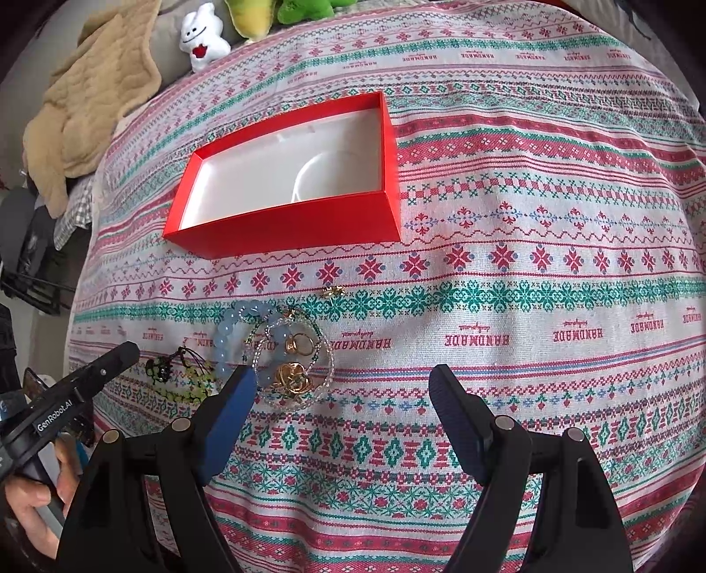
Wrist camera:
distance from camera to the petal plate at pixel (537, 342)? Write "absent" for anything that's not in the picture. absent
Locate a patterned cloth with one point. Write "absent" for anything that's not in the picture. (529, 264)
